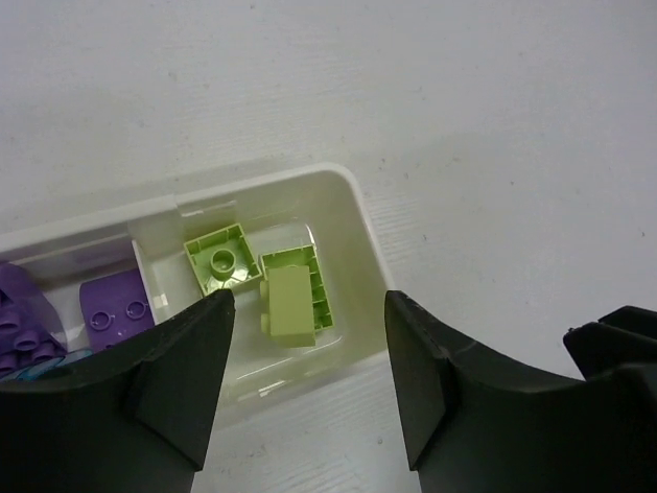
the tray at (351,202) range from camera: 20.2 cm
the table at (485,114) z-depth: 31.0 cm
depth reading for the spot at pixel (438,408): 8.1 cm
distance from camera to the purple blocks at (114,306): 19.2 cm
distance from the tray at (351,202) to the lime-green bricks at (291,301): 5.7 cm
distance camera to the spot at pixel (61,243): 16.7 cm
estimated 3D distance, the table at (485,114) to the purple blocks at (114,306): 28.1 cm
